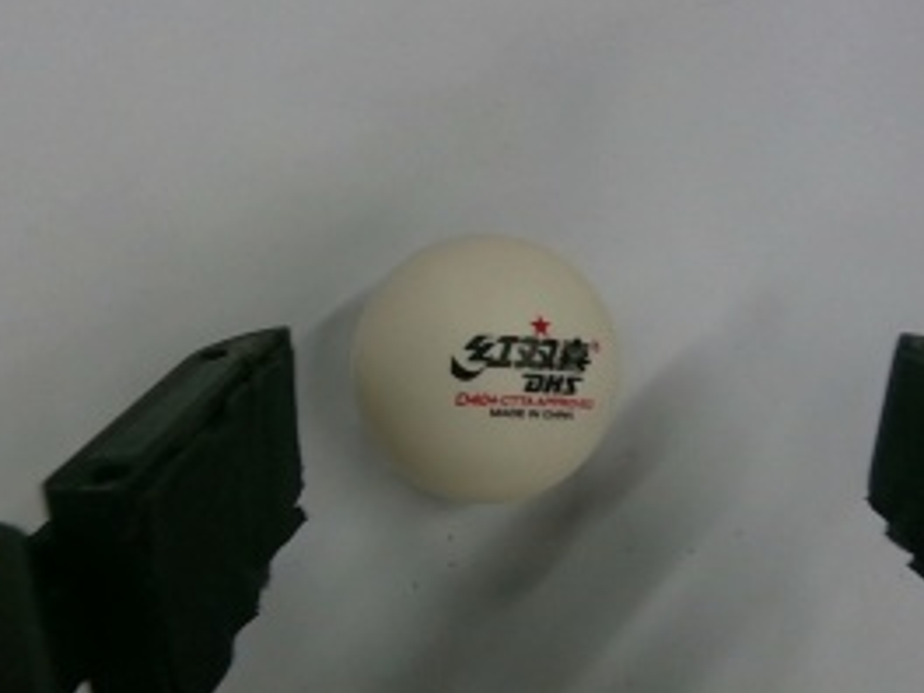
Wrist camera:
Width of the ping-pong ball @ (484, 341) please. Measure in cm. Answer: 3.5 centimetres
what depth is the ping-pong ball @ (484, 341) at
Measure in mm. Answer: 95 millimetres
